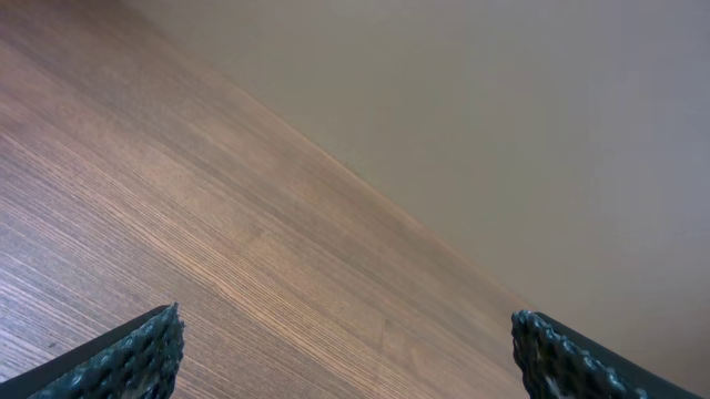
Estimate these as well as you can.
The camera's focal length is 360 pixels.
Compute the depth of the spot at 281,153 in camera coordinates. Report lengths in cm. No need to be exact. 52
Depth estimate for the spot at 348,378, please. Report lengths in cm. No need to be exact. 30
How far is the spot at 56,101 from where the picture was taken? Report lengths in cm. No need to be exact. 33
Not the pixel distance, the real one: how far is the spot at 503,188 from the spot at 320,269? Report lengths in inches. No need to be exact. 14
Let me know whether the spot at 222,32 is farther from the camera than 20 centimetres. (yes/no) Yes.
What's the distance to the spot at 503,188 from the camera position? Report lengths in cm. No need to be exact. 60
